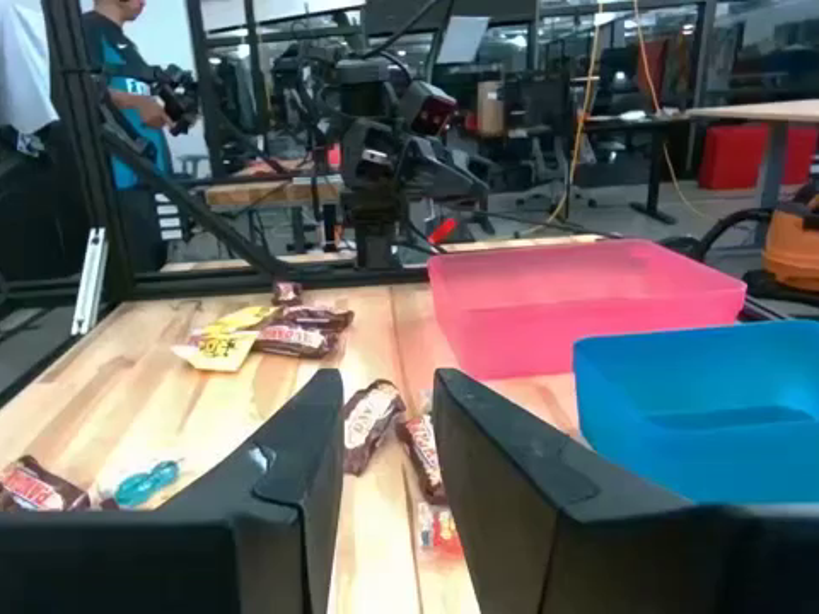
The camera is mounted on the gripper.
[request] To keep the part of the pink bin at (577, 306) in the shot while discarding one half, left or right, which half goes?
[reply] Left
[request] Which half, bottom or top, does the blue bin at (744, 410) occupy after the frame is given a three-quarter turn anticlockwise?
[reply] Bottom
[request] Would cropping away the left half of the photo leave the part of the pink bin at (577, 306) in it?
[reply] Yes
